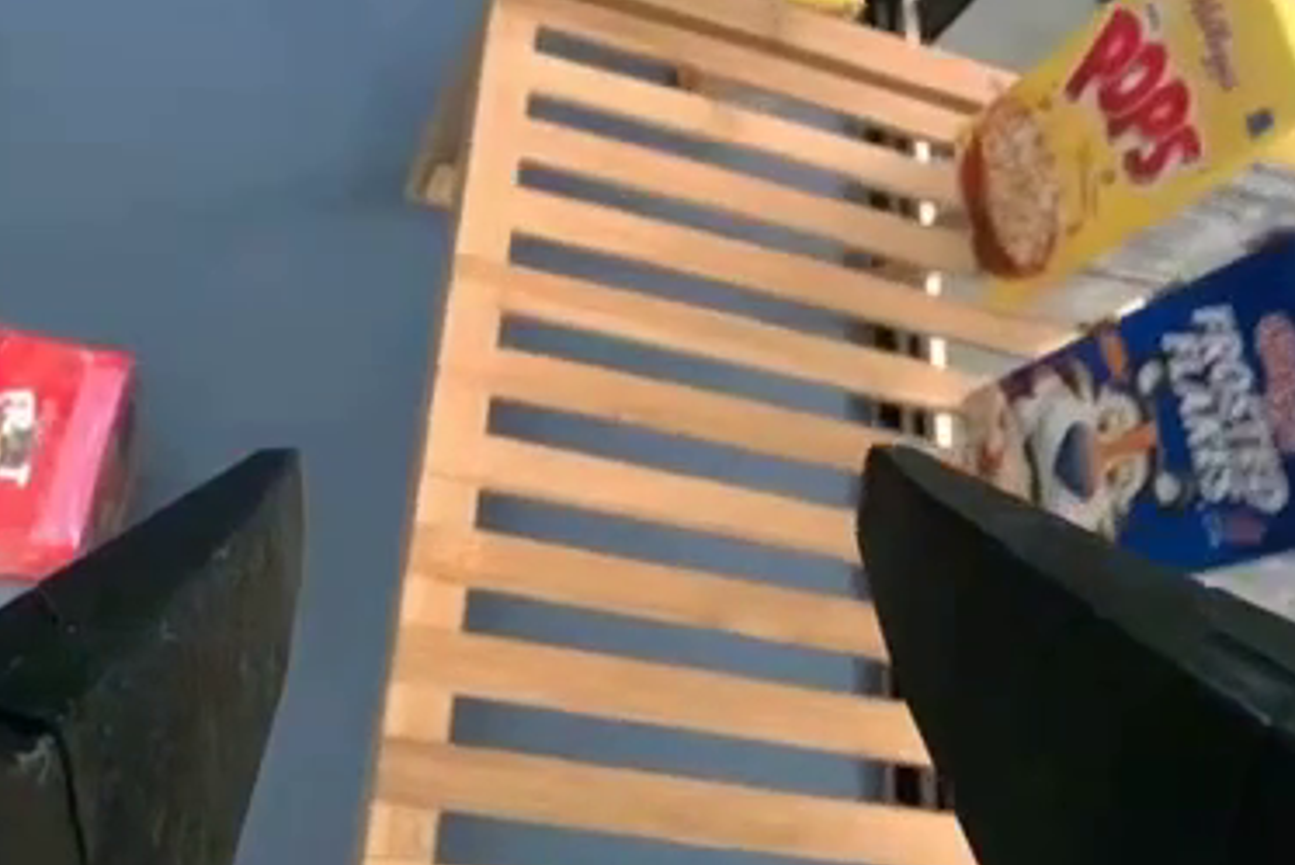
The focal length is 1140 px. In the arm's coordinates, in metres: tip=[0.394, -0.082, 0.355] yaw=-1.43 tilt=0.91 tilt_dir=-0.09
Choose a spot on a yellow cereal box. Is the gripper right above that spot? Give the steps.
Yellow cereal box: pixel (1223, 99)
Going straight down, the gripper lands at: (251, 842)
Gap right in the picture ~ 0.214 m
Gap up in the picture ~ 0.166 m
Picture right, in the arm's axes = (cos(yaw), sin(yaw)) = (cos(-1.43), sin(-1.43)) = (0.140, -0.990)
Picture up, in the arm's axes = (-sin(yaw), cos(yaw)) = (0.990, 0.140)
Move = gap right * picture right + gap up * picture up = 0.214 * (0.140, -0.990) + 0.166 * (0.990, 0.140) = (0.194, -0.189) m
New position = tip + move = (0.394, -0.082) + (0.194, -0.189) = (0.588, -0.271) m
Distance to move = sqrt(0.194**2 + (-0.189)**2) = 0.271 m
Lined up (within 0.02 m)? 0.271 >= 0.02, so no
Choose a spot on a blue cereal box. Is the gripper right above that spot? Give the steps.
Blue cereal box: pixel (1241, 429)
Going straight down, the gripper lands at: (251, 842)
Gap right in the picture ~ 0.193 m
Gap up in the picture ~ 0.070 m
Picture right, in the arm's axes = (cos(yaw), sin(yaw)) = (cos(-1.43), sin(-1.43)) = (0.140, -0.990)
Picture up, in the arm's axes = (-sin(yaw), cos(yaw)) = (0.990, 0.140)
Move = gap right * picture right + gap up * picture up = 0.193 * (0.140, -0.990) + 0.070 * (0.990, 0.140) = (0.096, -0.181) m
New position = tip + move = (0.394, -0.082) + (0.096, -0.181) = (0.490, -0.263) m
Distance to move = sqrt(0.096**2 + (-0.181)**2) = 0.205 m
Lined up (within 0.02 m)? 0.205 >= 0.02, so no
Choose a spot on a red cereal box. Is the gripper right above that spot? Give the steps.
Red cereal box: pixel (36, 484)
Going straight down, the gripper lands at: (251, 842)
Gap right in the picture ~ -0.081 m
Gap up in the picture ~ 0.080 m
Picture right, in the arm's axes = (cos(yaw), sin(yaw)) = (cos(-1.43), sin(-1.43)) = (0.140, -0.990)
Picture up, in the arm's axes = (-sin(yaw), cos(yaw)) = (0.990, 0.140)
Move = gap right * picture right + gap up * picture up = -0.081 * (0.140, -0.990) + 0.080 * (0.990, 0.140) = (0.068, 0.091) m
New position = tip + move = (0.394, -0.082) + (0.068, 0.091) = (0.462, 0.009) m
Distance to move = sqrt(0.068**2 + 0.091**2) = 0.114 m
Lined up (within 0.02 m)? 0.114 >= 0.02, so no
